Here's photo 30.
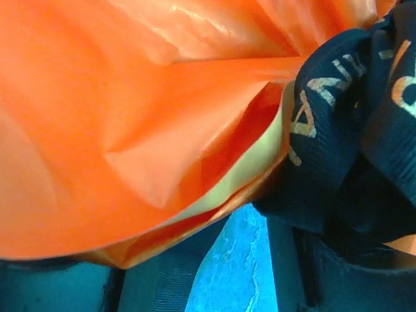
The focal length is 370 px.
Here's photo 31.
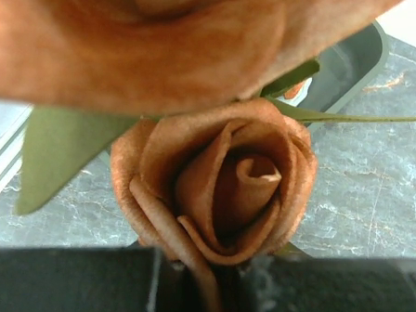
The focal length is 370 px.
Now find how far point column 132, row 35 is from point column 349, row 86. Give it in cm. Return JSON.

{"answer_cm": 43.0}

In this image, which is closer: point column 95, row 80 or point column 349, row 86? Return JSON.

{"answer": "point column 95, row 80"}

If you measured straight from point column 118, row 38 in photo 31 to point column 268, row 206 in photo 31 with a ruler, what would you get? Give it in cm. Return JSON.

{"answer_cm": 4.9}

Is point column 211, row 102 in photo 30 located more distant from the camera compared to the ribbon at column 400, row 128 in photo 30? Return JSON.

{"answer": true}

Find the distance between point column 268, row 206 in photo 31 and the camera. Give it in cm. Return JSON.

{"answer_cm": 8.5}

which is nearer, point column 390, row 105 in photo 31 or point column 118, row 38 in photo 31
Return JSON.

{"answer": "point column 118, row 38 in photo 31"}

